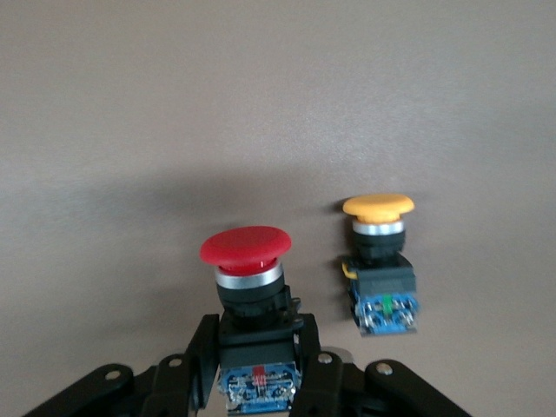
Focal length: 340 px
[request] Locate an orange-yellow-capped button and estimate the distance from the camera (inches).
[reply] (379, 261), 7.2 inches
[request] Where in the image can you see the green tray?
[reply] I can't see the green tray here.
